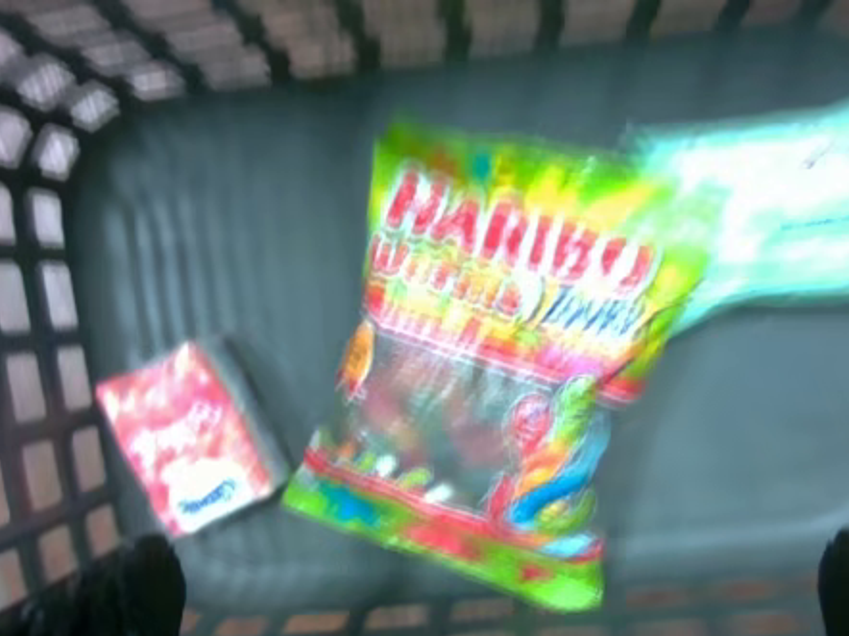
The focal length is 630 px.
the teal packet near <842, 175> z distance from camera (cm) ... 24.0
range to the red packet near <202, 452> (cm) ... 25.5
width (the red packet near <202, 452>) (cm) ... 5.4
